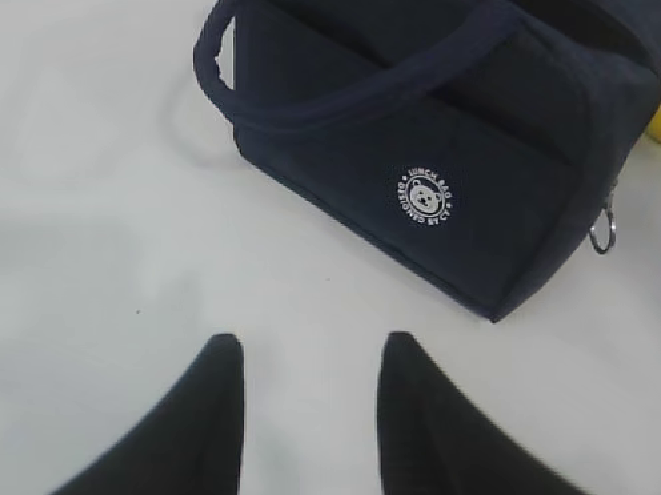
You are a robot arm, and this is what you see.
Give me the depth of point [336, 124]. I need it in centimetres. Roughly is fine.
34cm

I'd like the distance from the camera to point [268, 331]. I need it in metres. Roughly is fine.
0.41m

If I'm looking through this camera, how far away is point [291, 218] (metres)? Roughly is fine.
0.46m

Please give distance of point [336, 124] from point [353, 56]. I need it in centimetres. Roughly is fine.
5cm

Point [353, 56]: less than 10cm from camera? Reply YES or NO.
NO

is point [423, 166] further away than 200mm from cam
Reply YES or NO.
YES

